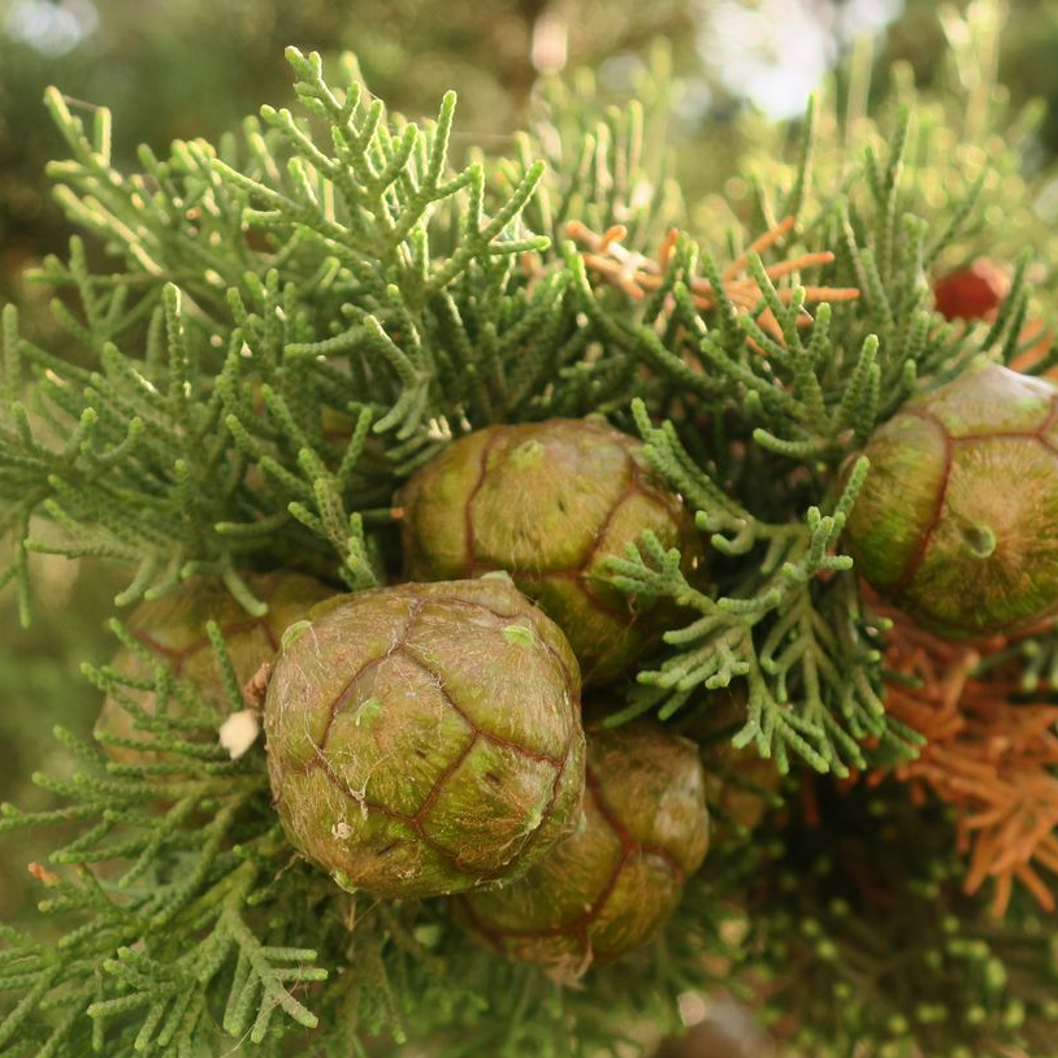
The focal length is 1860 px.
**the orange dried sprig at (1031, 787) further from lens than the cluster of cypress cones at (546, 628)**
yes

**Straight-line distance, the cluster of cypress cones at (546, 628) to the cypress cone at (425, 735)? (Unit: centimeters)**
approx. 1.6 centimetres

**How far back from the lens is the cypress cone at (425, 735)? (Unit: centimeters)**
approx. 15.8 centimetres

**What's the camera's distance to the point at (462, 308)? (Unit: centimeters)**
approx. 19.0 centimetres

